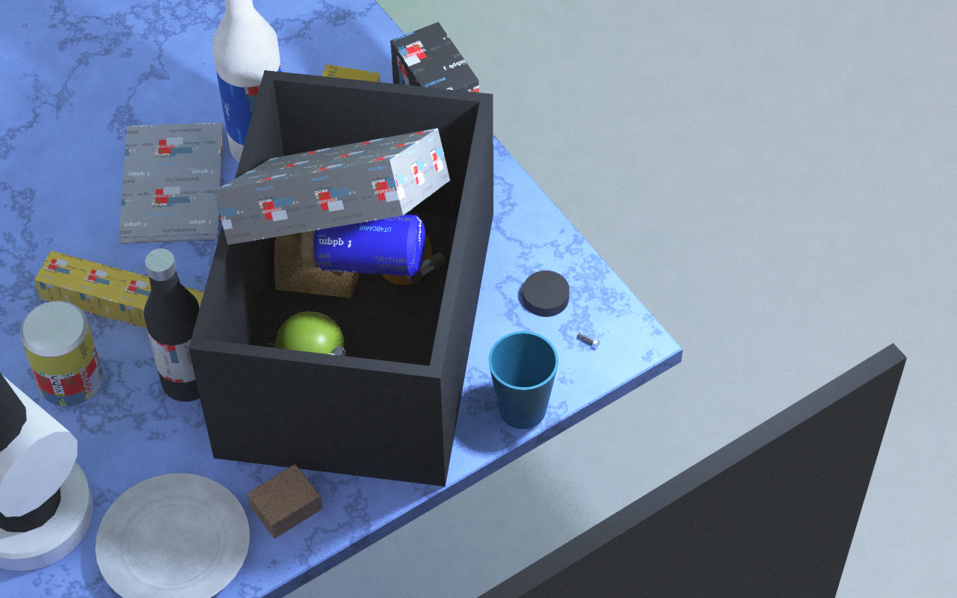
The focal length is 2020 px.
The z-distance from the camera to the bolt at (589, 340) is 232 centimeters.
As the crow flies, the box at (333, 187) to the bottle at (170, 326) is 25 centimeters.
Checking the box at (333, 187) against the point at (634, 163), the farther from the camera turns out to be the point at (634, 163).
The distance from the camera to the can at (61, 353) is 220 centimeters.
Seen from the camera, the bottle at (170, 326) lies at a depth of 217 centimeters.
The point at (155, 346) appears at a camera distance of 221 centimeters.
